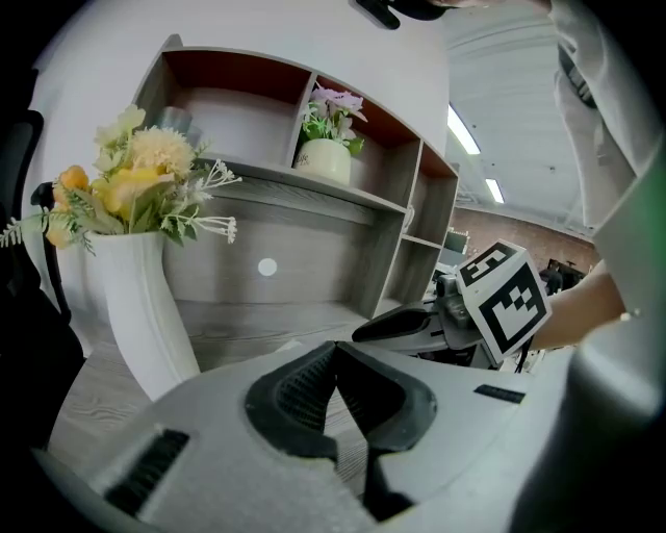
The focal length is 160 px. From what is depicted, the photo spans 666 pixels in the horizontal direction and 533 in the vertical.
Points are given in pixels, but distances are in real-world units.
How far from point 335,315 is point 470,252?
111.94 inches

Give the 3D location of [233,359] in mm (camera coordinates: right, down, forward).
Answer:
(-186, 177, 238)

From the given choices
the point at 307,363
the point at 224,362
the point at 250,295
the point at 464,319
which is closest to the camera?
the point at 307,363

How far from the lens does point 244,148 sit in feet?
0.931

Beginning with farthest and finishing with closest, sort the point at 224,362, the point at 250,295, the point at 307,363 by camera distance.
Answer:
the point at 250,295 → the point at 224,362 → the point at 307,363

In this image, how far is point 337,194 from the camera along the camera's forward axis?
0.345 m

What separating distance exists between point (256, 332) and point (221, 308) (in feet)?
0.436

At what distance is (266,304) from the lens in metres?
0.434

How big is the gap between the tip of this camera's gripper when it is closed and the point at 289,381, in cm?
5.6

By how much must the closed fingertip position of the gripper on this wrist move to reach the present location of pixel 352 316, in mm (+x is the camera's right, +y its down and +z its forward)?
(51, 108, 362)

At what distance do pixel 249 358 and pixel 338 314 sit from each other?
0.281 meters

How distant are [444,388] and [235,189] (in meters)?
0.432

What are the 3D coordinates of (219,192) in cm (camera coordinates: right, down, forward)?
(-25.8, -16.6, 29.1)

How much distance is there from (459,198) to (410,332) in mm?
5803

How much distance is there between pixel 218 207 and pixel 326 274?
351 mm

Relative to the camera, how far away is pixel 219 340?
26.5 centimetres

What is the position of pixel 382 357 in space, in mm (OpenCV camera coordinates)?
(29, 55, 83)

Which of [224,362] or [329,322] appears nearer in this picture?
[224,362]

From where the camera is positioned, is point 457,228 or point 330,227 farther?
point 457,228

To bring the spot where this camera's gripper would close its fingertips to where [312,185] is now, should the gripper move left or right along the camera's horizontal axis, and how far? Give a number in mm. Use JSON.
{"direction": "left", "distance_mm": 51}

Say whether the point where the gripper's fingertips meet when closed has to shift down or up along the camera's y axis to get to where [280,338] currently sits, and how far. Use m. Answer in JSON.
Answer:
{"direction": "down", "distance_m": 0.112}

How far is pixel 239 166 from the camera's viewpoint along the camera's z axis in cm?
21.5

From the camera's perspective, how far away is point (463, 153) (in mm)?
2050

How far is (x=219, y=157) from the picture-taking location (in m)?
0.182

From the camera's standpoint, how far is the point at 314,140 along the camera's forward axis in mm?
254

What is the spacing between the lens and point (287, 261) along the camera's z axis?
42.8 cm
